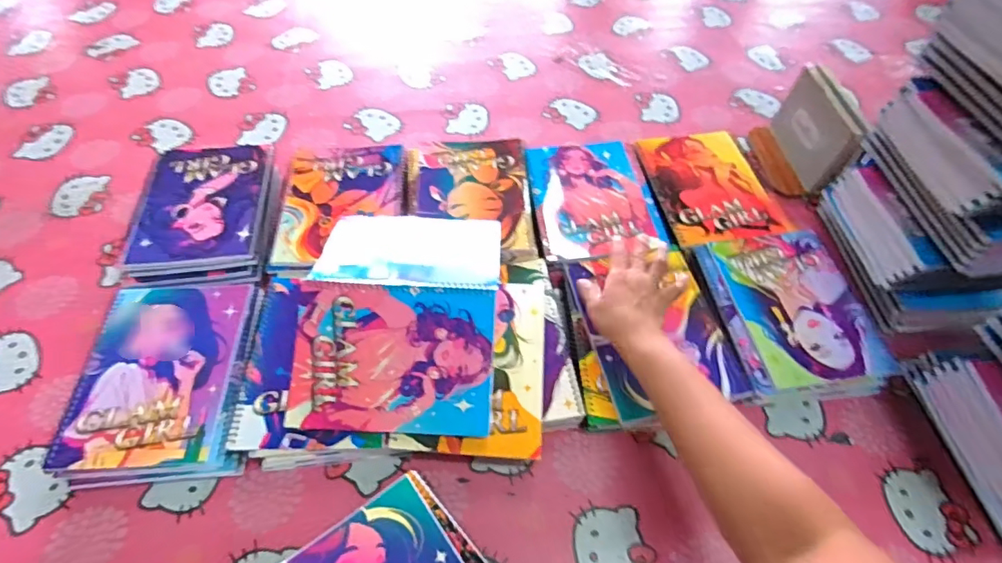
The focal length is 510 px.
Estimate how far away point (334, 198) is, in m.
0.65
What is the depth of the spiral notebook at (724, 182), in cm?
70.4
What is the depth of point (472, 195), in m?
0.67
